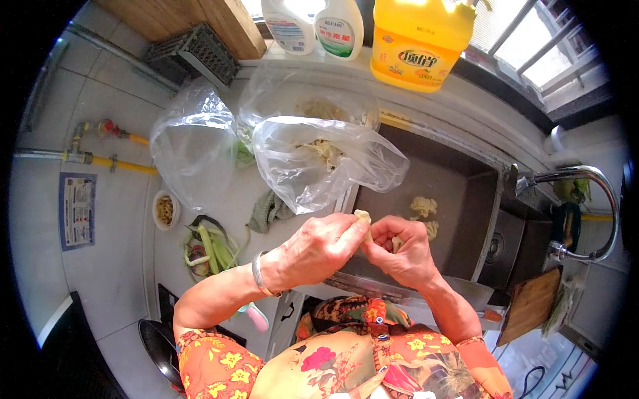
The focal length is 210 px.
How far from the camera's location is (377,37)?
0.740ft

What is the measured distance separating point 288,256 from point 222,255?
0.367m

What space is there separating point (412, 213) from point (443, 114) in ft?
0.993

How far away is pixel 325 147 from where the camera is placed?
1.336 ft

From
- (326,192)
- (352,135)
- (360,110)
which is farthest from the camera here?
(360,110)

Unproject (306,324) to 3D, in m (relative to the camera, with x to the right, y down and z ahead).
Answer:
(-0.036, 0.246, 0.390)

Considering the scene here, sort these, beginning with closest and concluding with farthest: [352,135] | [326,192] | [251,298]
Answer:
[251,298] < [352,135] < [326,192]

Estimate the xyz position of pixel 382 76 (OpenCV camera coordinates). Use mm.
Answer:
(110, -249, 314)

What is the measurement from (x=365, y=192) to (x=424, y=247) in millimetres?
405

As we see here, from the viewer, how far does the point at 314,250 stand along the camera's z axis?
7.93 inches

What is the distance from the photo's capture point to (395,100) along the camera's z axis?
1.326ft

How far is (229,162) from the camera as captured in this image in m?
0.429

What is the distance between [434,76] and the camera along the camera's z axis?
262 mm

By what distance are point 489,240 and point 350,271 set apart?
37.7 centimetres

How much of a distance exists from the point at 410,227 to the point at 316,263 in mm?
117

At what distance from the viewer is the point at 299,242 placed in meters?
0.219

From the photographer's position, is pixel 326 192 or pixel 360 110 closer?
pixel 326 192

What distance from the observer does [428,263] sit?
0.221 m

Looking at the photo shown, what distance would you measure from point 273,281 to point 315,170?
201 mm

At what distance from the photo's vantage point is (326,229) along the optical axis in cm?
20.7

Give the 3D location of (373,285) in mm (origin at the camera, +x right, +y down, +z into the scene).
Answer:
(116, 176, 447)

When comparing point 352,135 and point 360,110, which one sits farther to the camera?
point 360,110
